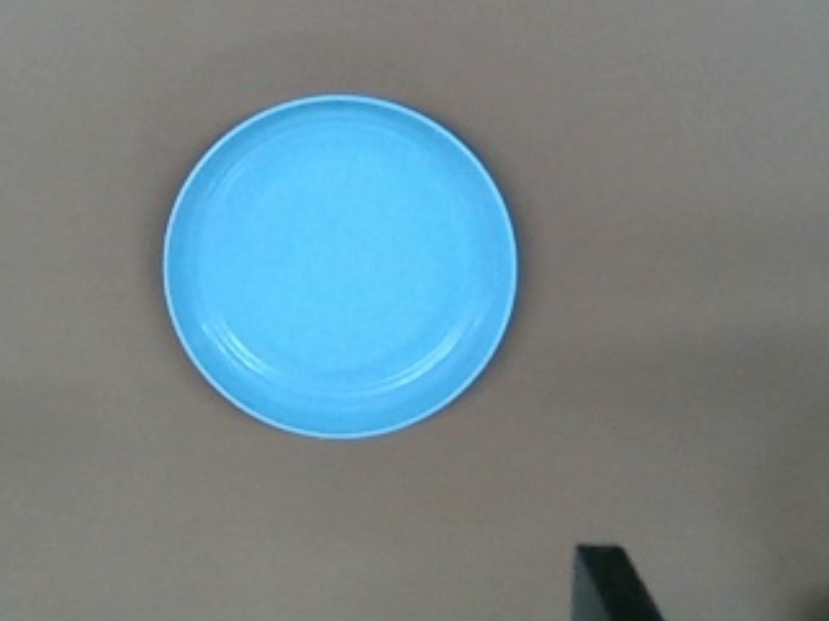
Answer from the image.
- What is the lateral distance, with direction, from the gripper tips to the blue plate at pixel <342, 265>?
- 0.7 centimetres to the right
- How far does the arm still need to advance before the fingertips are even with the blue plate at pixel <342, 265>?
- around 41.3 centimetres
